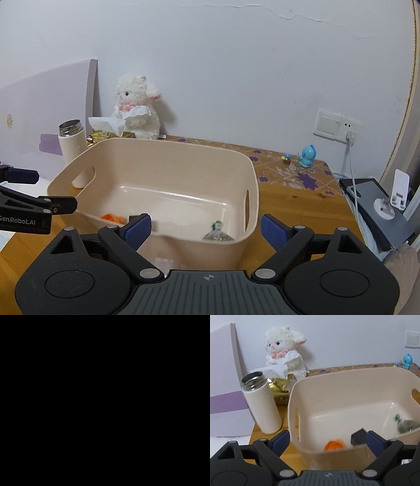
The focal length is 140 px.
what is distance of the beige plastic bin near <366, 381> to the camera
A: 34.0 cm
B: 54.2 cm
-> A: 34.0 cm
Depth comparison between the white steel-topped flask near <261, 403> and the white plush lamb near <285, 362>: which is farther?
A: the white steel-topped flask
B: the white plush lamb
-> B: the white plush lamb
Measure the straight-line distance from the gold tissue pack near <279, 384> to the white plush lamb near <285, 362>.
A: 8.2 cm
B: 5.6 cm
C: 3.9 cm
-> A: 8.2 cm
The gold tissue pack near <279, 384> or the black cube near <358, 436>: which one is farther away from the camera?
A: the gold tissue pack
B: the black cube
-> A: the gold tissue pack
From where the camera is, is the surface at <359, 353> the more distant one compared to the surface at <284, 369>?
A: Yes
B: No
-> A: Yes
